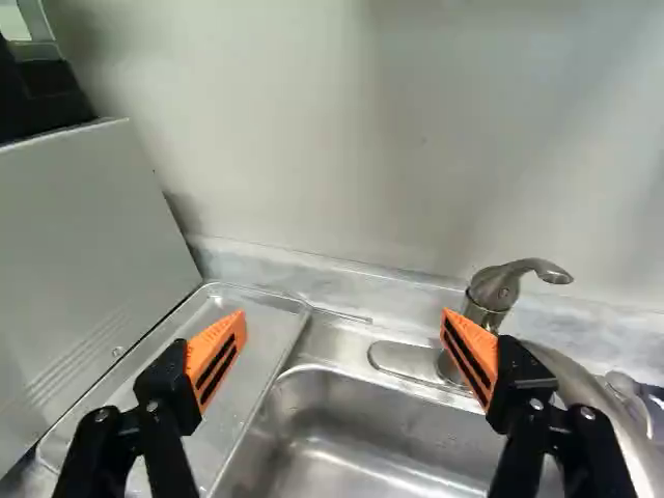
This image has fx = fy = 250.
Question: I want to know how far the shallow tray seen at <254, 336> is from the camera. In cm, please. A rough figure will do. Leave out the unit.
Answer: 42

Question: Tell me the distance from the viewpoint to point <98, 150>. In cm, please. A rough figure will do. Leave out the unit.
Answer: 29

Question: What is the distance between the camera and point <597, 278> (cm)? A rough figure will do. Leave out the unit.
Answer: 34

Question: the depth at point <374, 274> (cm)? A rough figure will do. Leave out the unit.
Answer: 42

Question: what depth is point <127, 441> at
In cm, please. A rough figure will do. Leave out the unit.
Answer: 10

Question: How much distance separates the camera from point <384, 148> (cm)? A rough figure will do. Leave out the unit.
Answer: 32

